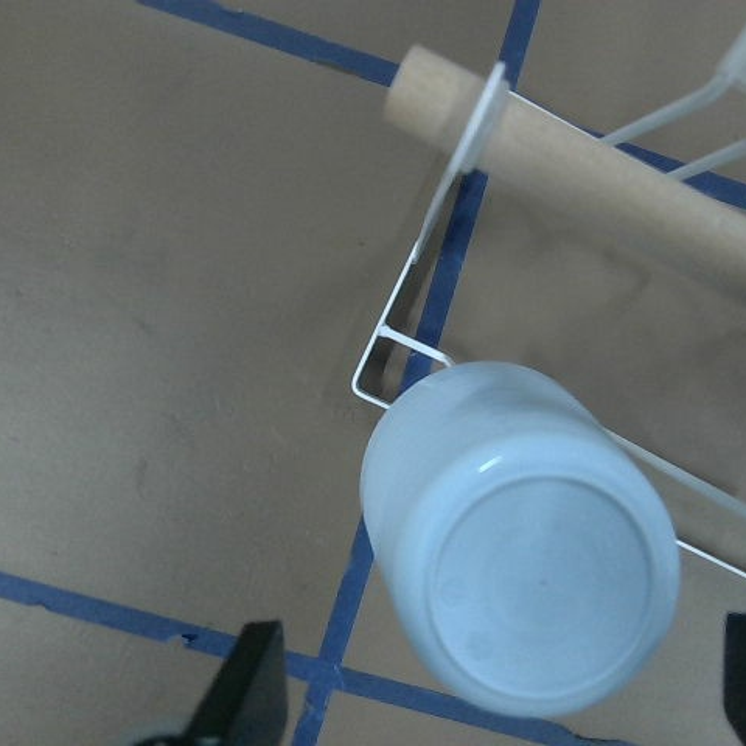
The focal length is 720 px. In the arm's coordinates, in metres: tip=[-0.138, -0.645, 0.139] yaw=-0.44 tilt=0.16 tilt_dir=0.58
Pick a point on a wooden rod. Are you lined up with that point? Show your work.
Wooden rod: pixel (555, 163)
Spot straight below the gripper: (499, 633)
Error right in the image: about 0.004 m
Error up in the image: about 0.092 m
Image right, in the arm's axes = (cos(yaw), sin(yaw)) = (cos(-0.44), sin(-0.44)) = (0.905, -0.426)
Image up, in the arm's axes = (-sin(yaw), cos(yaw)) = (0.426, 0.905)
Move = error right * image right + error up * image up = 0.004 * (0.905, -0.426) + 0.092 * (0.426, 0.905) = (0.043, 0.082) m
Target = tip + move = (-0.138, -0.645) + (0.043, 0.082) = (-0.095, -0.563) m
Distance to move = sqrt(0.043^2 + 0.082^2) = 0.093 m
Lined up (within 0.02 m)? 0.093 >= 0.02, so no
